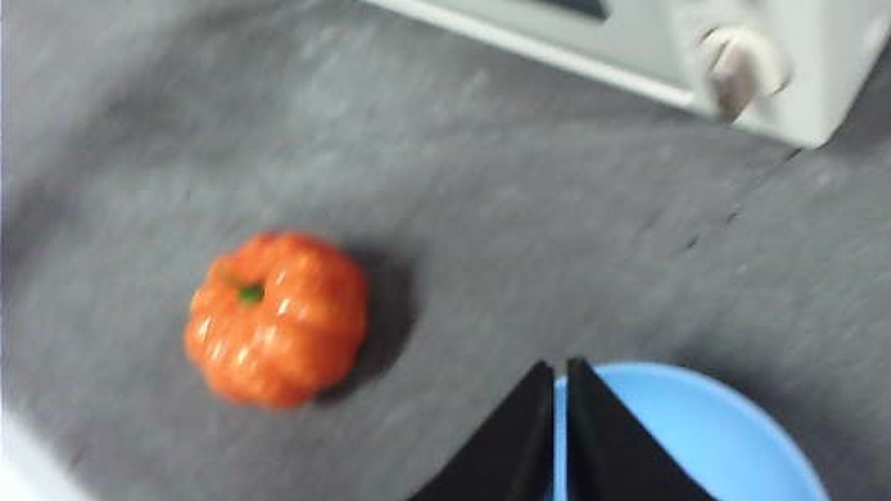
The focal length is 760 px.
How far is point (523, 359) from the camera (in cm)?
35.2
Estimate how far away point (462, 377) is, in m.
0.356
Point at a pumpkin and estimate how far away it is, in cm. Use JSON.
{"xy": [275, 318], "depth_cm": 34.0}
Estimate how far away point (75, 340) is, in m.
0.434
